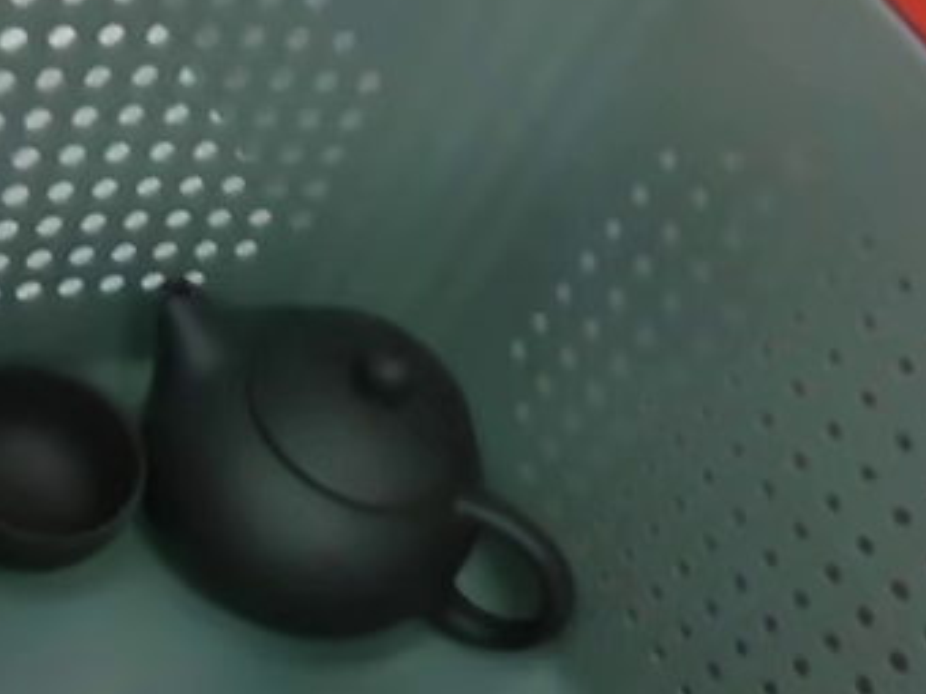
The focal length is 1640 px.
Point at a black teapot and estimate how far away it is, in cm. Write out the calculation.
Location: (320, 496)
Endpoints: (341, 636), (387, 321)
Size in pixels = sqrt((387 - 341)^2 + (636 - 321)^2) = 318 px
Physical size: about 7.1 cm
Distance from the camera = focal length * physical size / size in pixels = 1640 * 7.1 / 318 = 36.6 cm
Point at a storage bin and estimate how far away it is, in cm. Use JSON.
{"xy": [548, 96], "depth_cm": 34.2}
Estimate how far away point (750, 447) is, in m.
0.329
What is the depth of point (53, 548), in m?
0.346
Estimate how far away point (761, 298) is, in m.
0.320
